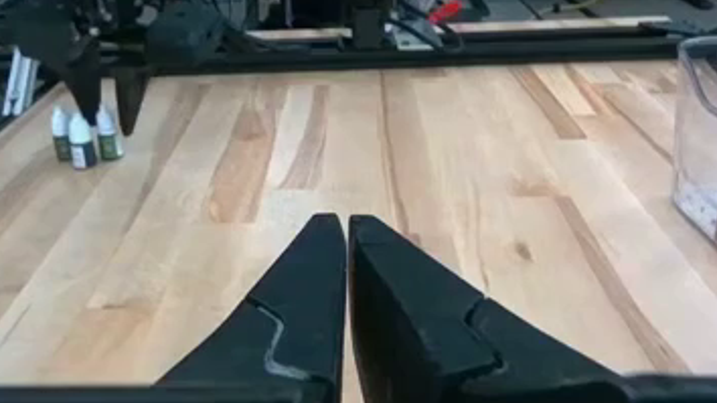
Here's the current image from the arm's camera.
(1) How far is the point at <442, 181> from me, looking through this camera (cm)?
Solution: 50.7 centimeters
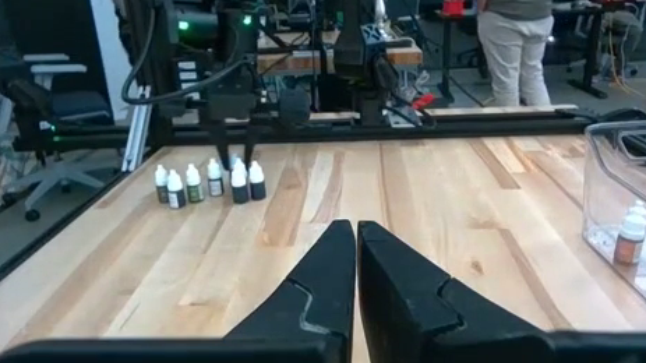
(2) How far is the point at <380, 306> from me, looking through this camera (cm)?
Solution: 8.3 centimeters
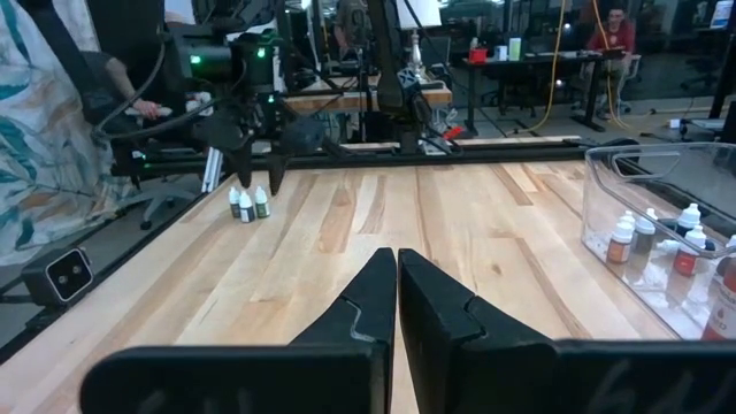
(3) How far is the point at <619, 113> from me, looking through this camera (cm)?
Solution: 354.7 centimeters
